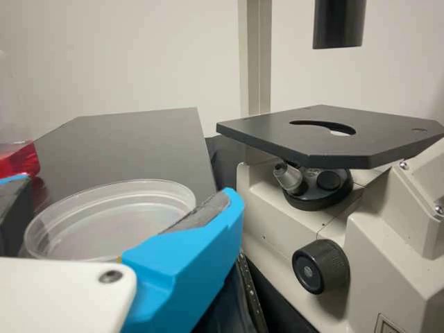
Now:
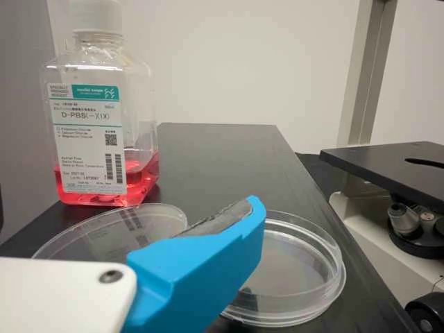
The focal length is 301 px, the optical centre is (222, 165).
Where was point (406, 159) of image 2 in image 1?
[290, 122]
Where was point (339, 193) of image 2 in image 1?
[242, 163]
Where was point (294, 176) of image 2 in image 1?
[190, 151]
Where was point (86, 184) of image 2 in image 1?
out of view
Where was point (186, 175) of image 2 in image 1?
[76, 164]
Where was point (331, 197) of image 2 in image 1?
[237, 169]
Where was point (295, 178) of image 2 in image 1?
[190, 153]
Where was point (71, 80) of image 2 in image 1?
out of view
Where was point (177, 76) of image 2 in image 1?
[97, 68]
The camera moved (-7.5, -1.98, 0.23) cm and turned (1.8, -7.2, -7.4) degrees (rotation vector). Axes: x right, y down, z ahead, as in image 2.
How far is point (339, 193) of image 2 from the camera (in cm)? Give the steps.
In image 1: (242, 163)
Lens distortion: small
Without the rotation = (242, 163) rotated by (-1.8, 7.2, 7.4) degrees = (280, 178)
Shift in x = 280 - 339 = -59 px
Pixels from centre = 280 - 222 = 58 px
Depth = (focal length · move right - pixels from centre · move ahead) / shift = (301 · (-7.5) - 58 · 0.23) / (-59) = (-2257.5 - 13.34) / (-59) = -2270.84 / (-59) = 38.5 cm
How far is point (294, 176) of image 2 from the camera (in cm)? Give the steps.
In image 1: (190, 151)
Lens distortion: small
Without the rotation = (190, 151) rotated by (-1.8, 7.2, 7.4) degrees = (229, 159)
Shift in x = 229 - 294 = -65 px
Pixels from centre = 229 - 222 = 7 px
Depth = (focal length · move right - pixels from centre · move ahead) / shift = (301 · (-7.5) - 7 · 0.23) / (-65) = (-2257.5 - 1.61) / (-65) = -2259.11 / (-65) = 34.8 cm
